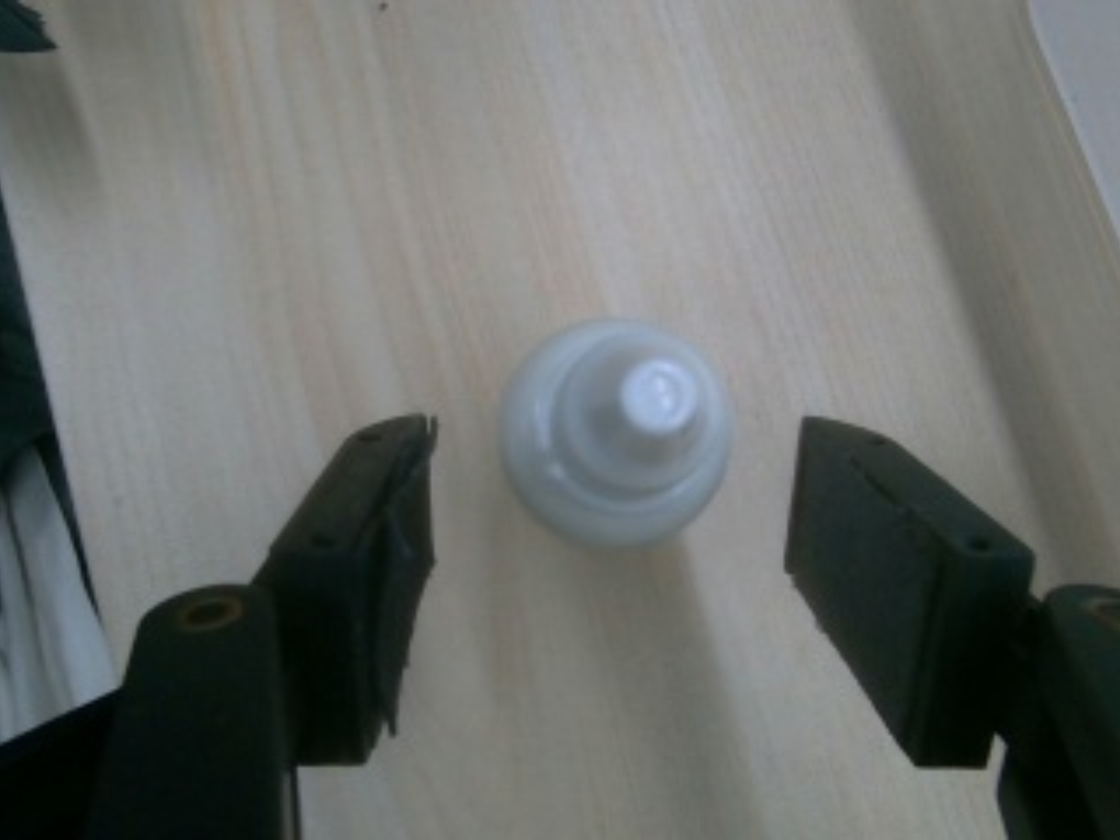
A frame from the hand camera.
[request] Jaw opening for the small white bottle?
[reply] 4.3 centimetres
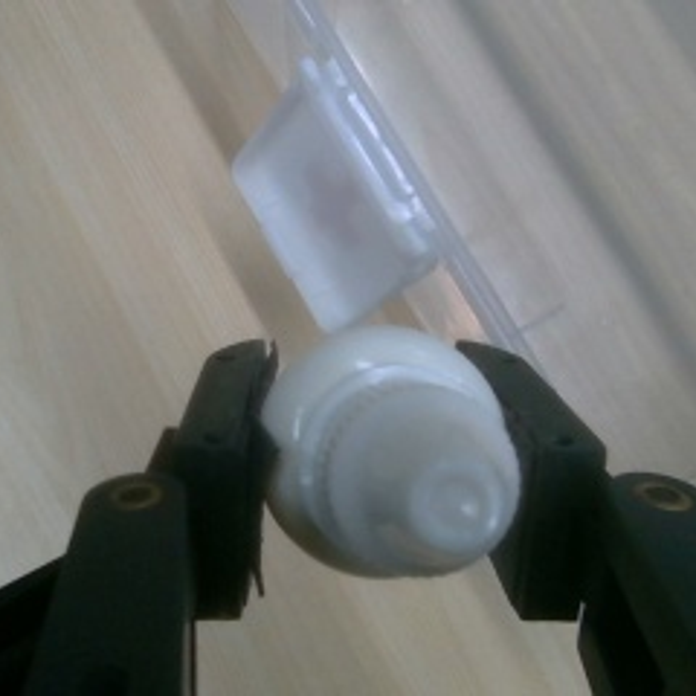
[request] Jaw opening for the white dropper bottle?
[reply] 2.8 centimetres
